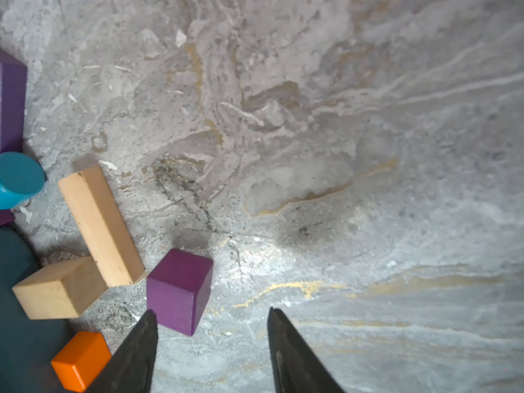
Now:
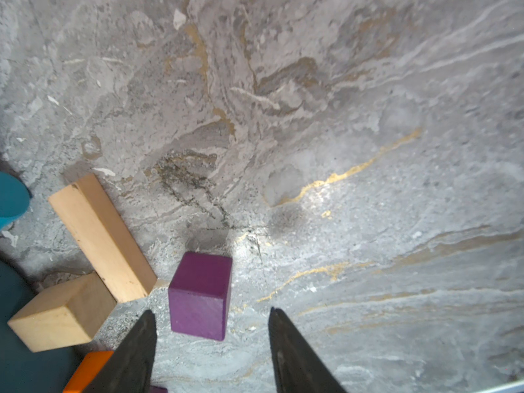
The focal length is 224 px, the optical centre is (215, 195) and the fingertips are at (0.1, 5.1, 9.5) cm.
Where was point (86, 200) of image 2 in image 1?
[88, 188]
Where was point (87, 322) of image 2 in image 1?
[77, 299]
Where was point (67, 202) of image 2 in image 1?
[72, 187]
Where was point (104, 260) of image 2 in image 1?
[98, 245]
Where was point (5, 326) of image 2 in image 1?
[9, 291]
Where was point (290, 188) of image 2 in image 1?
[270, 201]
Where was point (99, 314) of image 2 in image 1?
[89, 293]
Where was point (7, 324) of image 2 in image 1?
[12, 289]
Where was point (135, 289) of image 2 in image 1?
[122, 276]
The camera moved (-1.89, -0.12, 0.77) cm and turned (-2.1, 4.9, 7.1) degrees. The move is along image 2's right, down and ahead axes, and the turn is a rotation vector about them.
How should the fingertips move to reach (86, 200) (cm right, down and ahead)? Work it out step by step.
Same point in image 1: (88, 188)
Lens distortion: small
Without the rotation = (88, 188) rotated by (2.1, -4.9, -7.1) degrees = (61, 197)
Shift in x = 61 - 86 = -25 px
Pixels from centre = 61 - 215 = -154 px
Depth = (focal length · move right - pixels from centre · move ahead) / shift = (224 · (-1.89) - (-154) · 0.77) / (-25) = (-423.36 - (-118.58)) / (-25) = -304.78 / (-25) = 12.2 cm
Right of the camera = (x - centre x) · depth / focal length = (86 - 215) · 12.2 / 224 = -7.0 cm
Down from the camera = (y - centre y) · depth / focal length = (200 - 195) · 12.2 / 224 = 0.3 cm
From the fingertips = (right, down, depth) - fingertips = (-7.0, 0.3, 12.2) - (0.1, 5.1, 9.5) = (-7.1, -4.8, 2.7) cm
Between the fingers? no
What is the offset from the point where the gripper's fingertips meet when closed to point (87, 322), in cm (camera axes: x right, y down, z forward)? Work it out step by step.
Same point in image 1: (77, 299)
Lens distortion: small
Without the rotation = (77, 299) rotated by (2.1, -4.9, -7.1) degrees = (66, 313)
Shift in x = 66 - 87 = -21 px
Pixels from centre = 66 - 215 = -149 px
Depth = (focal length · move right - pixels from centre · move ahead) / shift = (224 · (-1.89) - (-149) · 0.77) / (-21) = (-423.36 - (-114.73)) / (-21) = -308.63 / (-21) = 14.7 cm
Right of the camera ≈ -8.4 cm
Down from the camera ≈ 7.8 cm
From the fingertips = (right, down, depth) - fingertips = (-8.4, 7.8, 14.7) - (0.1, 5.1, 9.5) = (-8.5, 2.7, 5.2) cm
Between the fingers? no
